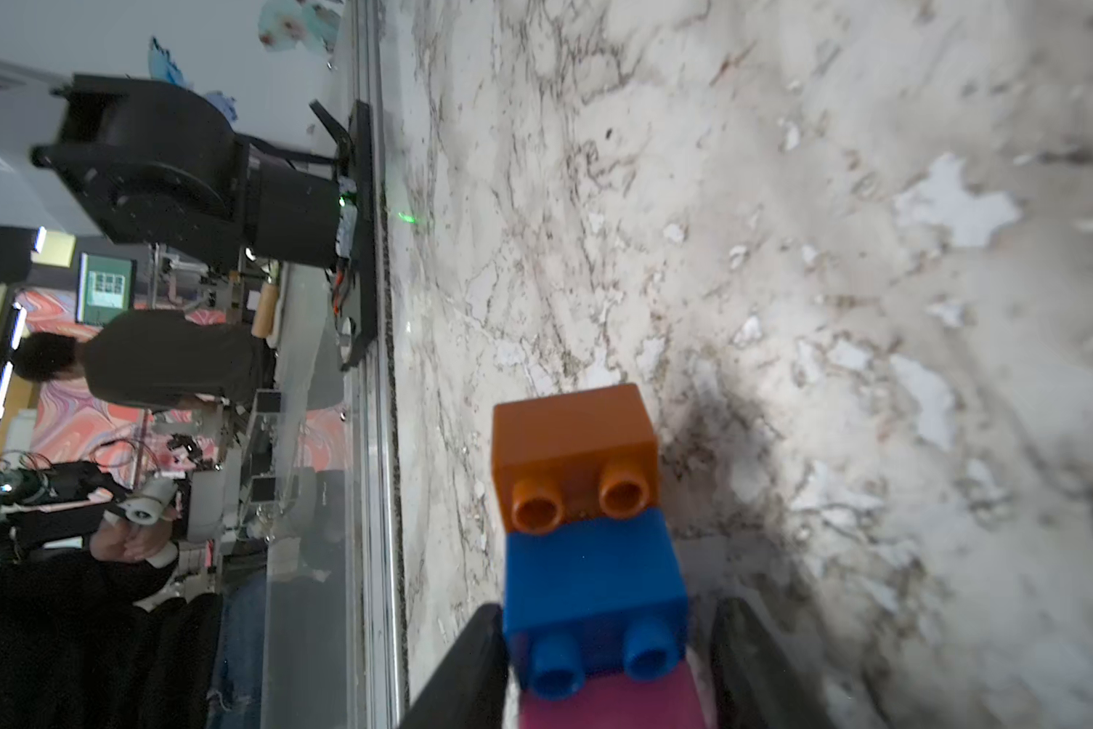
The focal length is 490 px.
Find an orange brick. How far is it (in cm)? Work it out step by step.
Pixel: (582, 465)
Opposite edges: (492, 473), (656, 447)
Size in pixels = sqrt((656 - 492)^2 + (473 - 447)^2) = 166 px
Physical size: about 3.1 cm
Depth = focal length * physical size / size in pixels = 490 * 3.1 / 166 = 9.2 cm
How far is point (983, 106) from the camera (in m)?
0.073
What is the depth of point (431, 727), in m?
0.066
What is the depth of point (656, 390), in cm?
12.2
